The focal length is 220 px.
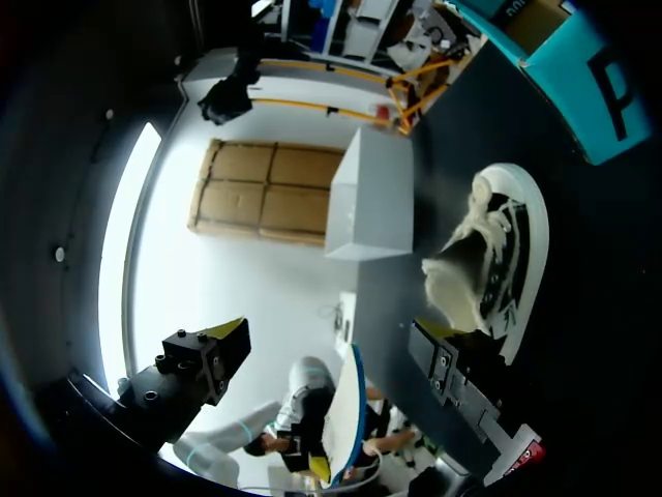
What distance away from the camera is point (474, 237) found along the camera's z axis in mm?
183

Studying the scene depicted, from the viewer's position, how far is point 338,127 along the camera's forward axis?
1.854 meters

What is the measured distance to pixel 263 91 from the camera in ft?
5.770

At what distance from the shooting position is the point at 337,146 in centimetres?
181.4

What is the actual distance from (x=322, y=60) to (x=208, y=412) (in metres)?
3.457

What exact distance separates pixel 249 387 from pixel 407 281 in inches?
65.40

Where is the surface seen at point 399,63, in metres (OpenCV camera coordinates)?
(0.706, -1.874, 1.595)

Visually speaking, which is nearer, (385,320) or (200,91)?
(385,320)

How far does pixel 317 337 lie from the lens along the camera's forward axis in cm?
158.1

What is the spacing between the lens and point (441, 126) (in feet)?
1.196

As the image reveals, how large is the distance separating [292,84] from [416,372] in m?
2.301

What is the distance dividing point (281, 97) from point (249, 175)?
1.025 metres

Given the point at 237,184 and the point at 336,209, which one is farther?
the point at 237,184

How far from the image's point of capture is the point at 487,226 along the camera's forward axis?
16.6 cm

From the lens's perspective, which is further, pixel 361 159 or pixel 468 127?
pixel 361 159

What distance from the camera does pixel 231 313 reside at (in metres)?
1.497

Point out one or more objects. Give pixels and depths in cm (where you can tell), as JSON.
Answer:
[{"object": "insole", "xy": [347, 415]}, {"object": "shoe", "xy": [497, 260], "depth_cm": 15.3}]

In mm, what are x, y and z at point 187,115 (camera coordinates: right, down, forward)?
(-1556, -1411, 1683)
